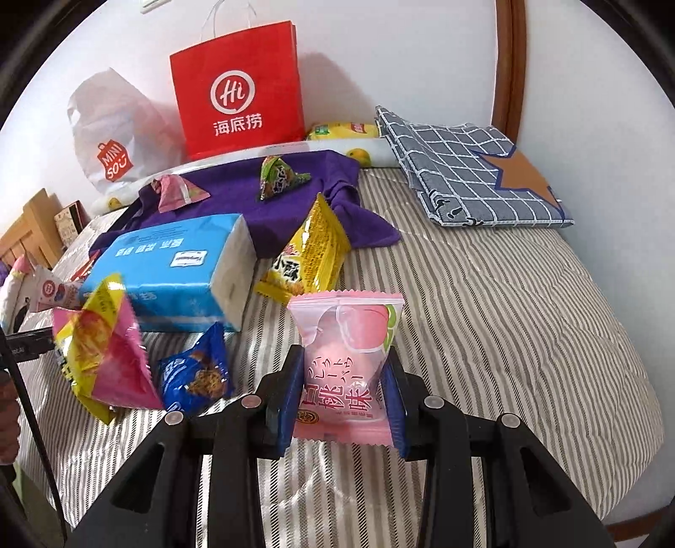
range pixel (207, 409) to pixel (301, 80) (meters) = 0.576
the peach snack packet range from camera (meters) = 0.103
pixel (157, 287) depth (from camera) (meters) = 0.138
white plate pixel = White plate not found
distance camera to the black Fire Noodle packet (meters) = Not found
